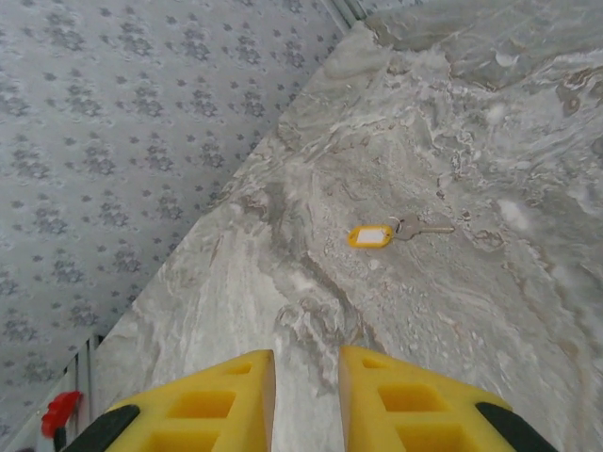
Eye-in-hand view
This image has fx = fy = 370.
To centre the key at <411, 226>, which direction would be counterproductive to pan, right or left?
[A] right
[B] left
B

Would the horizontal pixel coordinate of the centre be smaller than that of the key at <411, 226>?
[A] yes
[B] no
A

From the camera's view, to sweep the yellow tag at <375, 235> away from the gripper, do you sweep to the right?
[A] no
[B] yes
B

